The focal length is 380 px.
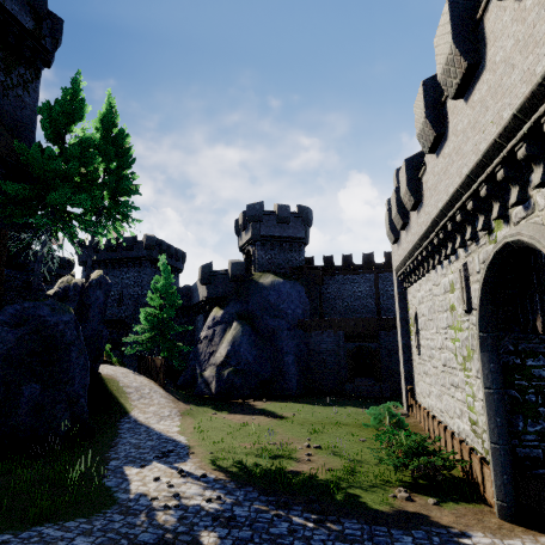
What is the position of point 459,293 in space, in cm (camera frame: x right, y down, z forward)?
(597, 68, 1301)

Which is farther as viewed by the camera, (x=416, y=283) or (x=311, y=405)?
(x=311, y=405)

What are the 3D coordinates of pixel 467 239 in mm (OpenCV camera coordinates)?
(5401, -920, 11299)

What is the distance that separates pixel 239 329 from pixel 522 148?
25.5 metres

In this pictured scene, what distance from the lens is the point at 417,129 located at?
42.5 feet

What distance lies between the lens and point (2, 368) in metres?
14.4

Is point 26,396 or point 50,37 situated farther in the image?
point 50,37

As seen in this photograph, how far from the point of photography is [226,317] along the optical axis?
3298 centimetres

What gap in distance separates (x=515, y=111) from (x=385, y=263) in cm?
3305

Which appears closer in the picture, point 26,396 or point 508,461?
point 508,461

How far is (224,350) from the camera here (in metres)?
30.4

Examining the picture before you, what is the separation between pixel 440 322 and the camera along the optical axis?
51.8ft

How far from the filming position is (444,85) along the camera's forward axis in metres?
10.2

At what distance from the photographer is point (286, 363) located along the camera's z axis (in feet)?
99.0

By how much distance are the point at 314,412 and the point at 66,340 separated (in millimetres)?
14056

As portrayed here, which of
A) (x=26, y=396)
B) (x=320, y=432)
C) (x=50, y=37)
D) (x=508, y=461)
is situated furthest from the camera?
(x=50, y=37)

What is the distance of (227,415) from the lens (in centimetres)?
2251

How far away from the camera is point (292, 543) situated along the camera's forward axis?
8.52 meters

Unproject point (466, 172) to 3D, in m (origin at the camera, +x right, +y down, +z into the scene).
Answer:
(4.73, -2.46, 9.96)

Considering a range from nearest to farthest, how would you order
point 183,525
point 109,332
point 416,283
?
point 183,525, point 416,283, point 109,332

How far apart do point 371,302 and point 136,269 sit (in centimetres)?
2875

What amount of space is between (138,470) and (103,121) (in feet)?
71.8

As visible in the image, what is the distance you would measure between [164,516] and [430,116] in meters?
13.4
